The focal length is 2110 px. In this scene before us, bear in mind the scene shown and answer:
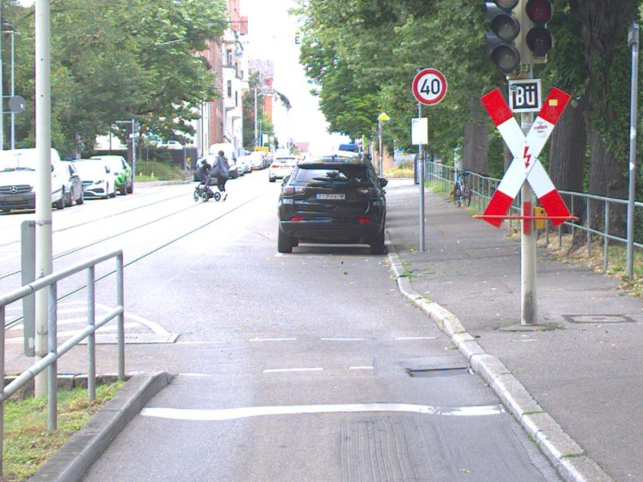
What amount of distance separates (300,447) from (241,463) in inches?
24.1

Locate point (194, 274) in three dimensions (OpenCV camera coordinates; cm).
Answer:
(-177, 47, 2945)

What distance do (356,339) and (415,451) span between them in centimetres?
801

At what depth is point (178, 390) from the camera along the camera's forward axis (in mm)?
15153

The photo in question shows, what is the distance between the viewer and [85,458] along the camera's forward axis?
10.8m

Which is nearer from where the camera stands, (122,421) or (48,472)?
(48,472)

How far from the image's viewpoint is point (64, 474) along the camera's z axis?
10186 mm

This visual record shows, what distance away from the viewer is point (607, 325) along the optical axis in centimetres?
1920

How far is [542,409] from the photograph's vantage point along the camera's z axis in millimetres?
12848

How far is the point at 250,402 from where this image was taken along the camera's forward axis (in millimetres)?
14359

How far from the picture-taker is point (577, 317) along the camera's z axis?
19.9 m

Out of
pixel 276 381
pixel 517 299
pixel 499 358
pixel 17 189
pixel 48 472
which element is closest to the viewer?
pixel 48 472

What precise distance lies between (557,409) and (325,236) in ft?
72.9

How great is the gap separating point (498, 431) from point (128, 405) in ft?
8.31

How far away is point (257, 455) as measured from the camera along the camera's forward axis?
1142cm

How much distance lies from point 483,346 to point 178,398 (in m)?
4.04

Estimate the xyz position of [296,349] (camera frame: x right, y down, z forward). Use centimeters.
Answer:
(-22, 96, 1886)

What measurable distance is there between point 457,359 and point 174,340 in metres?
3.24

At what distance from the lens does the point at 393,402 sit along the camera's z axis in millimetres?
14125

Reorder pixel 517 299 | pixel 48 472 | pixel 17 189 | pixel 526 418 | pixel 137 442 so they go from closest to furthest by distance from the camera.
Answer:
pixel 48 472
pixel 137 442
pixel 526 418
pixel 517 299
pixel 17 189

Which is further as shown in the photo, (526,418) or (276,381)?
(276,381)

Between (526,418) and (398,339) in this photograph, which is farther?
(398,339)

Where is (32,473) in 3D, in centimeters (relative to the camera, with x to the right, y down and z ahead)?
(-140, 112, 1032)
